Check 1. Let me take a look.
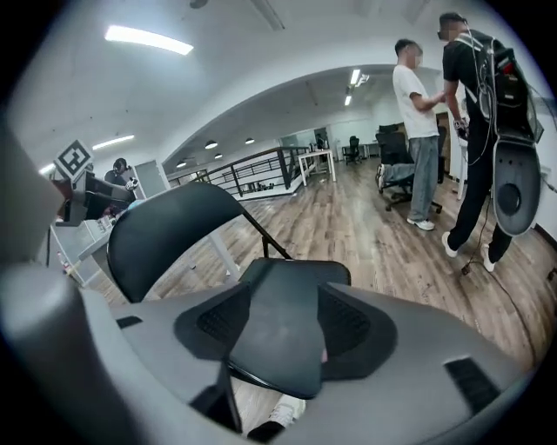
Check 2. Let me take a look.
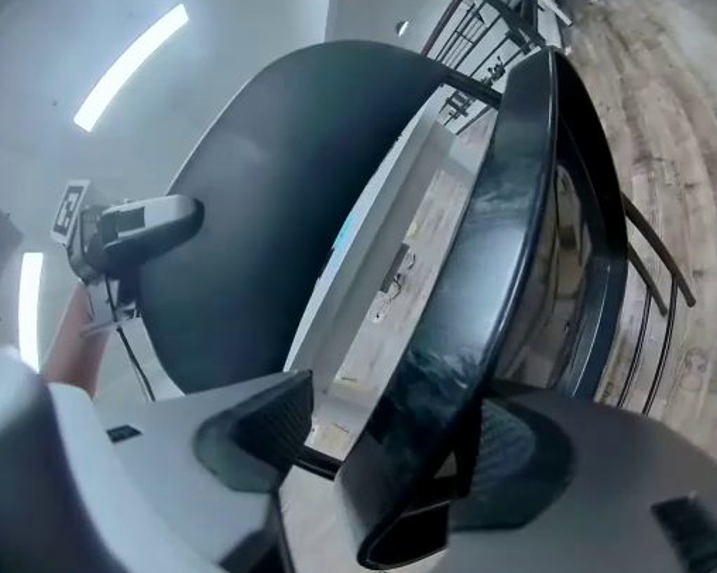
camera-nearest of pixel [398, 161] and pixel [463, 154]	pixel [398, 161]
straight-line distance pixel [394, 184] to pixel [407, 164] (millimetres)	37
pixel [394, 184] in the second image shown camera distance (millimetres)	277
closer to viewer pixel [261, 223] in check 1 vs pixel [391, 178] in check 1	pixel [391, 178] in check 1
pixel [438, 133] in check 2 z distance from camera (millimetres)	295
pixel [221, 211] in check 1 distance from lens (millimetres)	427
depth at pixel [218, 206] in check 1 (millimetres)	419
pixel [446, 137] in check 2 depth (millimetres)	302
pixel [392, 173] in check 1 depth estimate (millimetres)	982
